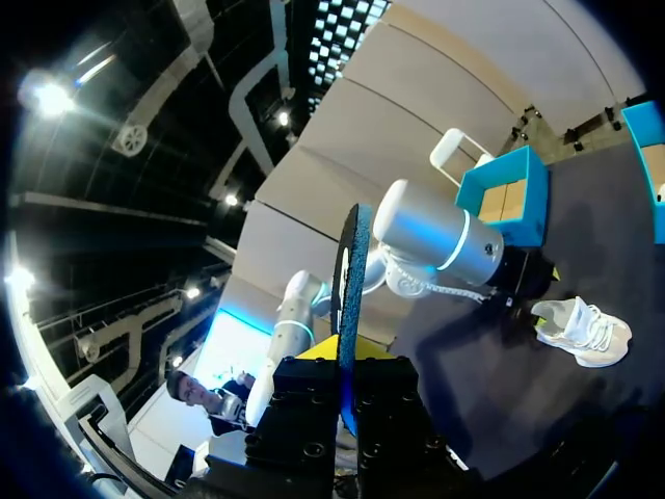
Less than 90 cm between the lens and the spot at (515,321)?
a: Yes
b: No
a
What distance separates the spot at (255,343) from the camera?
a: 179 cm
b: 313 cm
c: 103 cm
a
How far from the camera would you say the spot at (205,193) is?
a: 473 cm
b: 818 cm
a
Can you estimate how far the spot at (205,193) is from the spot at (515,321)?
a: 311 cm
b: 626 cm
b
Quick check: how far is the spot at (479,278) from the spot at (197,154)?
a: 254 cm
b: 1161 cm
c: 543 cm
c
